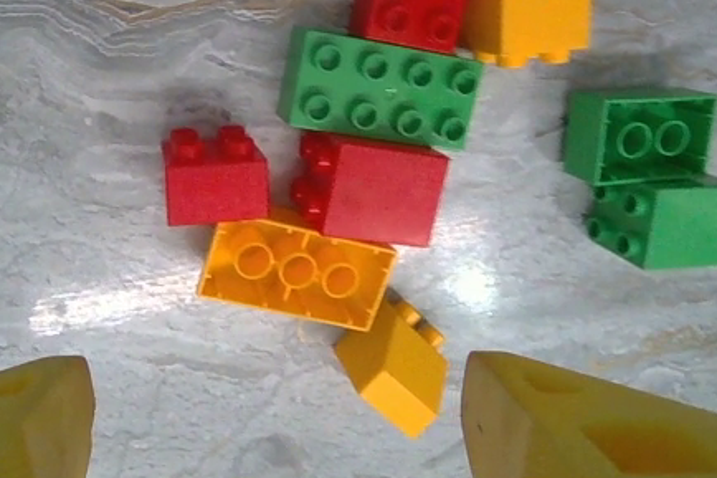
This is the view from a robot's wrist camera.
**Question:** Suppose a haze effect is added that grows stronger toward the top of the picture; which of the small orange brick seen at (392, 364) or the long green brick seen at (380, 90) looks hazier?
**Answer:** the long green brick

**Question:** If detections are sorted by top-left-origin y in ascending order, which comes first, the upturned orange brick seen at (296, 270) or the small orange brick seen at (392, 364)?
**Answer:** the upturned orange brick

